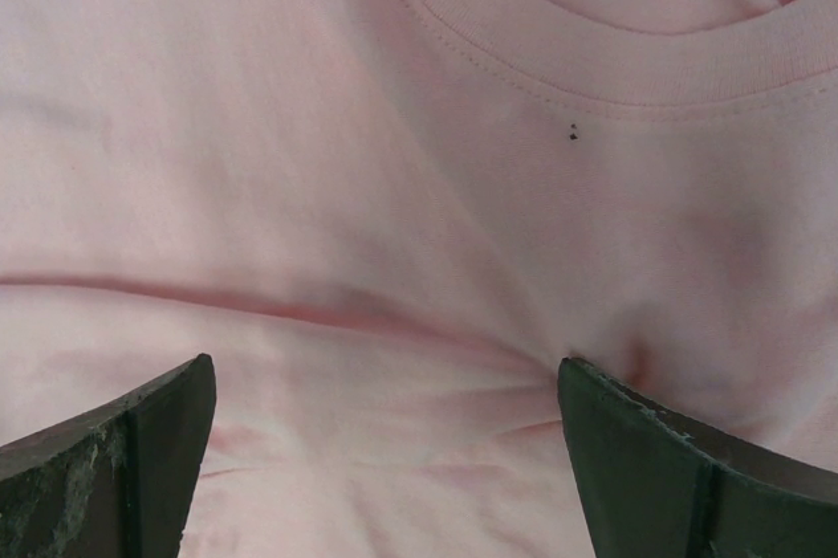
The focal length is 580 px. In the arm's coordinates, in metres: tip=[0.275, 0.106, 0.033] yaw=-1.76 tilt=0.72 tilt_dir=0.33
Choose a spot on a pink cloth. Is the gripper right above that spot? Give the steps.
Pink cloth: at (369, 300)
Spot straight below the gripper: (414, 343)
Gap right in the picture: about -0.014 m
Gap up in the picture: about 0.011 m
Picture right, in the arm's axes = (cos(yaw), sin(yaw)) = (cos(-1.76), sin(-1.76)) = (-0.188, -0.982)
Picture up, in the arm's axes = (-sin(yaw), cos(yaw)) = (0.982, -0.188)
Move = gap right * picture right + gap up * picture up = -0.014 * (-0.188, -0.982) + 0.011 * (0.982, -0.188) = (0.013, 0.012) m
New position = tip + move = (0.275, 0.106) + (0.013, 0.012) = (0.288, 0.118) m
Distance to move = sqrt(0.013^2 + 0.012^2) = 0.018 m
Lined up (within 0.02 m)? 0.018 < 0.02, so yes
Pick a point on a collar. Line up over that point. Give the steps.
Collar: at (686, 66)
Spot straight below the gripper: (414, 343)
Gap right in the picture: about 0.062 m
Gap up in the picture: about 0.074 m
Picture right, in the arm's axes = (cos(yaw), sin(yaw)) = (cos(-1.76), sin(-1.76)) = (-0.188, -0.982)
Picture up, in the arm's axes = (-sin(yaw), cos(yaw)) = (0.982, -0.188)
Move = gap right * picture right + gap up * picture up = 0.062 * (-0.188, -0.982) + 0.074 * (0.982, -0.188) = (0.061, -0.075) m
New position = tip + move = (0.275, 0.106) + (0.061, -0.075) = (0.336, 0.031) m
Distance to move = sqrt(0.061^2 + (-0.075)^2) = 0.097 m
Lined up before the move (within 0.02 m)? 0.097 >= 0.02, so no
